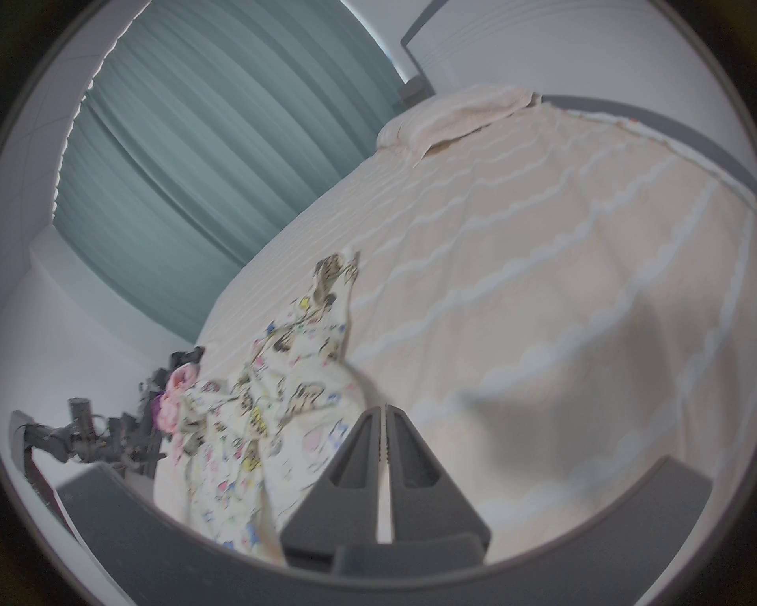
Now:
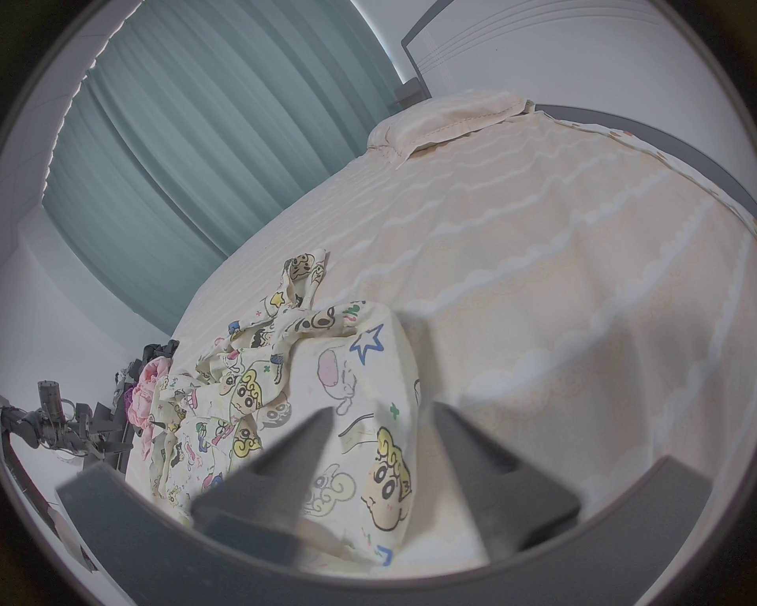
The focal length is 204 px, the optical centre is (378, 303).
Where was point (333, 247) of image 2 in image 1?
[362, 246]
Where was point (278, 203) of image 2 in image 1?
[291, 207]
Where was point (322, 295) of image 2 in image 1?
[358, 293]
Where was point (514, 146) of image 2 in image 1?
[528, 140]
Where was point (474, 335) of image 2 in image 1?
[517, 318]
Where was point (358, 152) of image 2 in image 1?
[366, 153]
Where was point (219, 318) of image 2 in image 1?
[247, 323]
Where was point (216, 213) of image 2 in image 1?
[230, 221]
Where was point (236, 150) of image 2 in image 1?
[246, 159]
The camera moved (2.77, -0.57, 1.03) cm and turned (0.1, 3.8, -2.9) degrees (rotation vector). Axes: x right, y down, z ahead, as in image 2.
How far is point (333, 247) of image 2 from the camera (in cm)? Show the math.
In image 1: (362, 246)
Lens distortion: small
Without the rotation = (362, 246) rotated by (-0.1, -3.8, 2.9) degrees = (351, 245)
Disparity in x = 351 - 333 = 18 px
Pixels from centre = 351 - 378 = -27 px
Depth = (focal length * move right - pixels from centre * move ahead) / disparity = (204 * 2.77 - (-27) * 1.03) / 18 = (565.08 - (-27.81)) / 18 = 592.89 / 18 = 32.9 cm
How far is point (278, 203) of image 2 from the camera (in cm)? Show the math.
In image 1: (291, 207)
Lens distortion: too large to triangulate
Estimated depth ~ 125.6 cm
